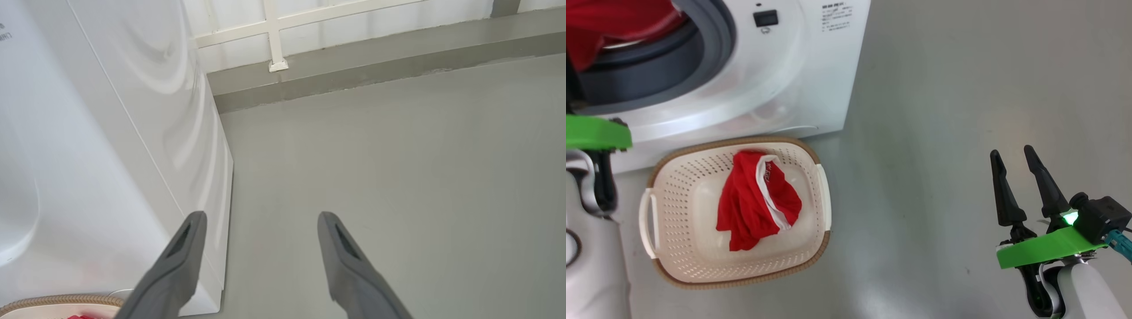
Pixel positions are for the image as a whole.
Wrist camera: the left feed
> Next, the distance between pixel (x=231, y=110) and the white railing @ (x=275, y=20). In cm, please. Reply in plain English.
The Euclidean distance from pixel (x=231, y=110) to the white railing @ (x=275, y=20) measures 32.3 cm.
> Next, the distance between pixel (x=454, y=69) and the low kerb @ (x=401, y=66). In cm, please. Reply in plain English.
The Euclidean distance from pixel (x=454, y=69) to the low kerb @ (x=401, y=66) measures 15.8 cm.
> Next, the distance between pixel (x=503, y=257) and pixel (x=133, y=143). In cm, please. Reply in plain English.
The Euclidean distance from pixel (x=503, y=257) to pixel (x=133, y=143) measures 55.1 cm.
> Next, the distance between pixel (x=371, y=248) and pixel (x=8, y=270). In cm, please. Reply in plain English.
The Euclidean distance from pixel (x=371, y=248) to pixel (x=8, y=270) measures 55.0 cm.
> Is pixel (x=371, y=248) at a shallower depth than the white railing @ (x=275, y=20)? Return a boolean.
true
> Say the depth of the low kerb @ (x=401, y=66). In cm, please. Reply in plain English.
From where the picture was taken, the low kerb @ (x=401, y=66) is about 95.8 cm away.
